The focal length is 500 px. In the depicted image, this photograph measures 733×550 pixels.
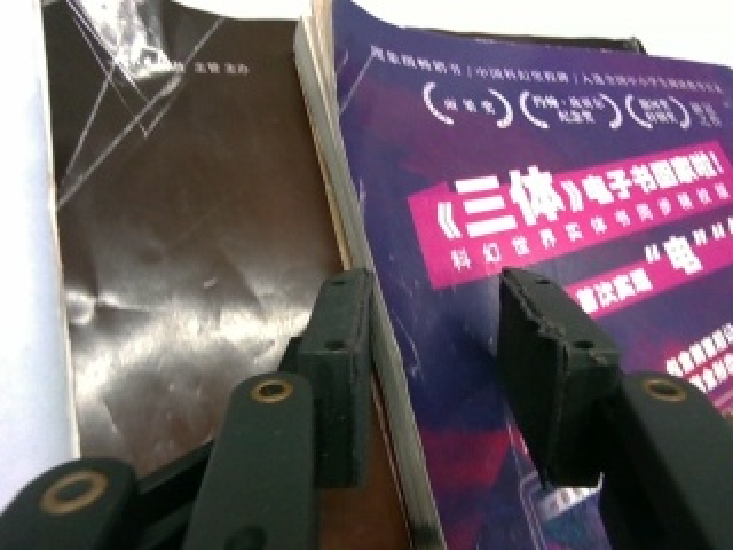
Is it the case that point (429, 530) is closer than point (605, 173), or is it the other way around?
point (429, 530)

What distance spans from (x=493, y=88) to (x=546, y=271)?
2.43 inches

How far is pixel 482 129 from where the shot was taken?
13.3 cm

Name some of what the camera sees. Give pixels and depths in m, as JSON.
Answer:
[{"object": "purple cover", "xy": [598, 207], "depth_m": 0.137}, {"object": "dark brown cover", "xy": [175, 250], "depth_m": 0.111}]

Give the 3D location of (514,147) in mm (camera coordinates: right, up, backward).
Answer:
(41, 35, -135)

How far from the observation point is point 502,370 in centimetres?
9.4

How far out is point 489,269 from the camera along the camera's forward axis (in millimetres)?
111

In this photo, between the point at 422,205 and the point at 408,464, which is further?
the point at 422,205

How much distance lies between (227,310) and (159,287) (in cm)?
1.5

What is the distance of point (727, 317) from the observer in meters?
0.132

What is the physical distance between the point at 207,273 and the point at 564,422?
0.079 metres

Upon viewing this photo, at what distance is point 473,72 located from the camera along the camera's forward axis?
145mm

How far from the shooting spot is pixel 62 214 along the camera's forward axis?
4.14 inches

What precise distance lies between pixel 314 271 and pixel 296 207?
0.018 m

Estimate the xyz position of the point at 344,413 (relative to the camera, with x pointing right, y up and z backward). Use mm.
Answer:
(-3, -20, -72)

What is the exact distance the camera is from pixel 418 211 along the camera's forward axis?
0.111 m

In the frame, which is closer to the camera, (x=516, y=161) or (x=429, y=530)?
(x=429, y=530)

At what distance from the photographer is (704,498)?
0.047 m
